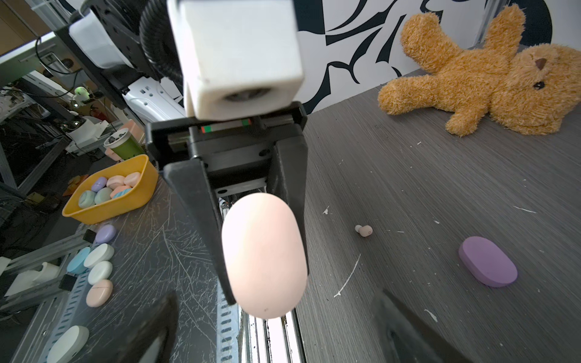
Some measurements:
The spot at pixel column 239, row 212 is 28 centimetres above the work surface.
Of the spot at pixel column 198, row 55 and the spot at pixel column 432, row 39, the spot at pixel column 432, row 39 is lower.
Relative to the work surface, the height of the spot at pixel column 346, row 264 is 0 centimetres.
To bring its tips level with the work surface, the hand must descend 25 centimetres.
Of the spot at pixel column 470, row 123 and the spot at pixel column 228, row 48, the spot at pixel column 228, row 48 is higher.
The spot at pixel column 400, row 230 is 0 centimetres above the work surface.
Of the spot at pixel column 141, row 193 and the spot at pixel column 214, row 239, the spot at pixel column 141, row 193 is lower.
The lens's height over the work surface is 35 centimetres.
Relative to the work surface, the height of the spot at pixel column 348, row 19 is 16 centimetres.
